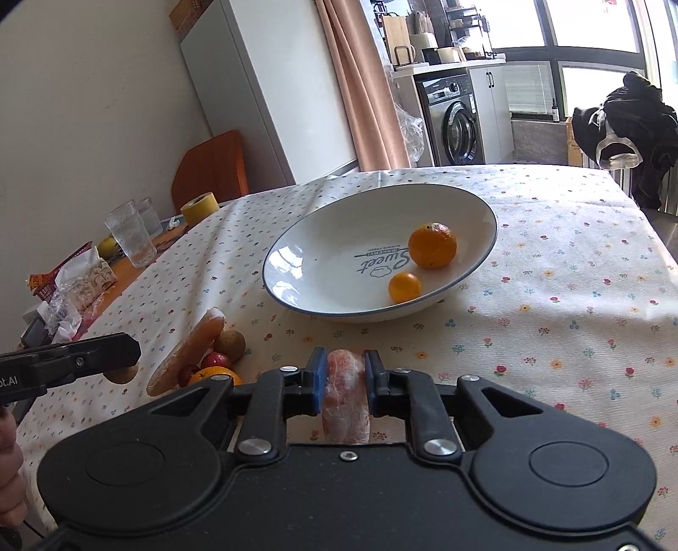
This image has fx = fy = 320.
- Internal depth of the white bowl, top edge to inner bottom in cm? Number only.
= 3.4
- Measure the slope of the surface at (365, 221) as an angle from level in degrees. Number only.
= 36
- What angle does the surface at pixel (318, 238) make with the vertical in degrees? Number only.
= 49
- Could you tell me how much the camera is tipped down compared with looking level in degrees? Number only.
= 33
